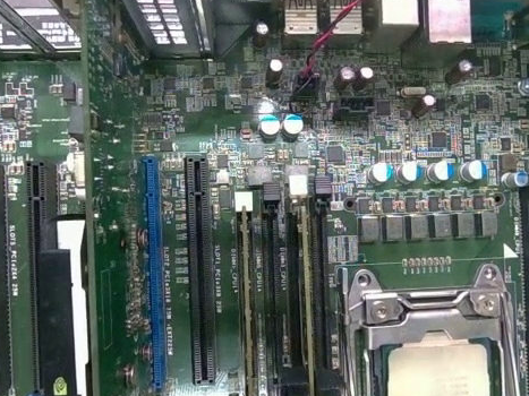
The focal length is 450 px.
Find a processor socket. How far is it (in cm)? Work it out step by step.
Pixel: (437, 373)
Endpoints: (347, 363), (516, 355)
Apparent size = sqrt((516 - 347)**2 + (363 - 355)**2) = 169 px
True size ~ 7.2 cm
Distance from the camera = focal length * true size / apparent size = 450 * 7.2 / 169 = 19.2 cm
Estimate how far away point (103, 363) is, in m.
0.117
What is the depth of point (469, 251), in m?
0.194
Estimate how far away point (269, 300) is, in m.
0.185
